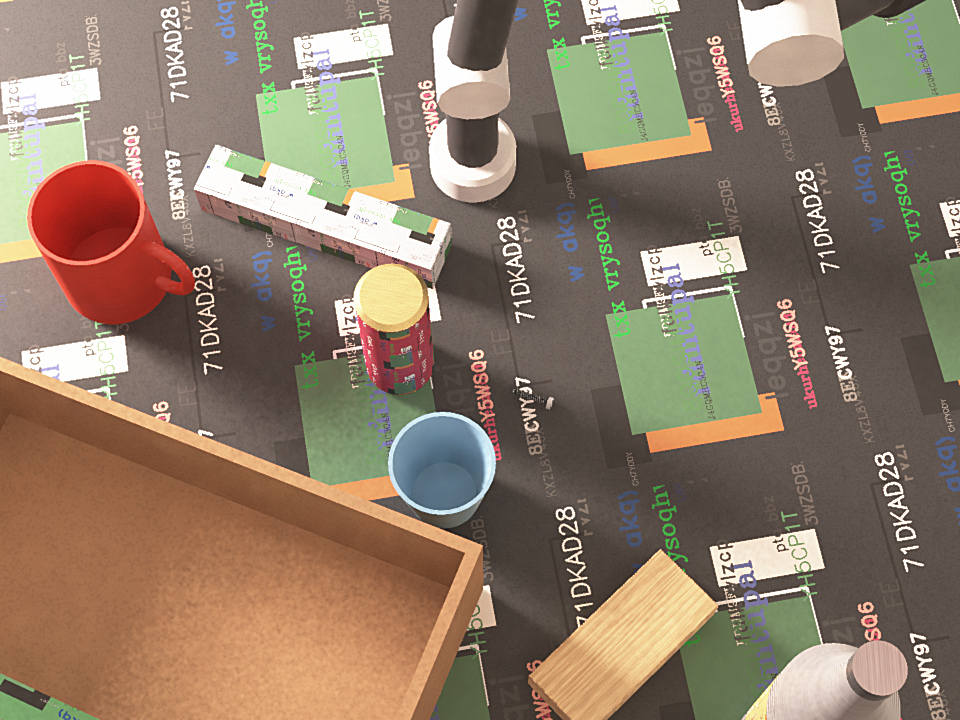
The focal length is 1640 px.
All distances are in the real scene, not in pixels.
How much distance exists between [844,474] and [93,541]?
56.9 centimetres

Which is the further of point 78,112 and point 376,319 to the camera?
point 78,112

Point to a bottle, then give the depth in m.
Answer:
[836,685], 0.930 m

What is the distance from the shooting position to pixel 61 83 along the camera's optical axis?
1.378 meters

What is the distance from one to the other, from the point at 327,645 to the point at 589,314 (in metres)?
0.330

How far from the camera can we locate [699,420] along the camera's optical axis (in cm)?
126.3

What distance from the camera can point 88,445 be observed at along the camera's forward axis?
125.5 centimetres

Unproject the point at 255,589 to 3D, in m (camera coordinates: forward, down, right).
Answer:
(1.212, 0.170, -0.166)

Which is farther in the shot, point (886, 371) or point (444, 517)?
point (886, 371)

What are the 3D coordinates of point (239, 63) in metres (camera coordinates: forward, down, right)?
(1.384, -0.251, -0.203)

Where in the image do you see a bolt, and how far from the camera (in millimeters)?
(535, 398), 1263 millimeters

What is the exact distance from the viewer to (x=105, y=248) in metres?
1.316

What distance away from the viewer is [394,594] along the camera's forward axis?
1.210 m

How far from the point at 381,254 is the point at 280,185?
10.0 centimetres

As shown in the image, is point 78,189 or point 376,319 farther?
point 78,189

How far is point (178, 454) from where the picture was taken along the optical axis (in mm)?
1170

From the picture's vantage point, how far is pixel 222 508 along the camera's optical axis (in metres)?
1.235

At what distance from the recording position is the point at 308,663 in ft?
3.909

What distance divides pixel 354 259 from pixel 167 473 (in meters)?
0.226
